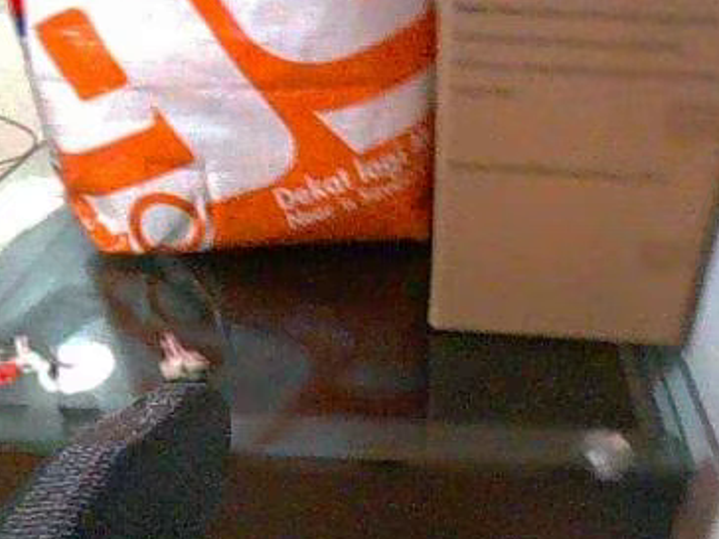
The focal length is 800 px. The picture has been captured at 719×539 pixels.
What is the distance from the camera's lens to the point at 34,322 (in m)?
0.581

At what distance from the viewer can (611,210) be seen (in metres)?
0.478

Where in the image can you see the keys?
(182,352)

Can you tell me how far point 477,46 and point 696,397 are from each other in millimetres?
253

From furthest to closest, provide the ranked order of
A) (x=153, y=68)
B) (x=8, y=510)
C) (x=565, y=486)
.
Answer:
(x=153, y=68)
(x=565, y=486)
(x=8, y=510)

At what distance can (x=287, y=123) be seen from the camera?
57.5 centimetres

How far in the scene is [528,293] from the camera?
0.520m

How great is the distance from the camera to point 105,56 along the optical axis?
0.574 meters

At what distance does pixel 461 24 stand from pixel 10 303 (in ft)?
1.265

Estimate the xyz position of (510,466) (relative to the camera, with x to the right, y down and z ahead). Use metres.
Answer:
(0.085, 0.111, 0.435)

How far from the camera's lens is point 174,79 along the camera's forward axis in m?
0.569

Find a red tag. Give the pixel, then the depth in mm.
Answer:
(2,368), 536 mm

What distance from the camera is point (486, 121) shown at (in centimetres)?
46.5

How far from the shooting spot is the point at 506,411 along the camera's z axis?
1.549 feet

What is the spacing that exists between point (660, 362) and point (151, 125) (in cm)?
38.9

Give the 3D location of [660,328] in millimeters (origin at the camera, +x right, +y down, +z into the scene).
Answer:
(201, 39, 515)

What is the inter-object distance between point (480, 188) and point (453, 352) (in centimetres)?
11.1

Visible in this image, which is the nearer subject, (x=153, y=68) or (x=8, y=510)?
(x=8, y=510)

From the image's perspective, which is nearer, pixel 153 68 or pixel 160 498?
pixel 160 498
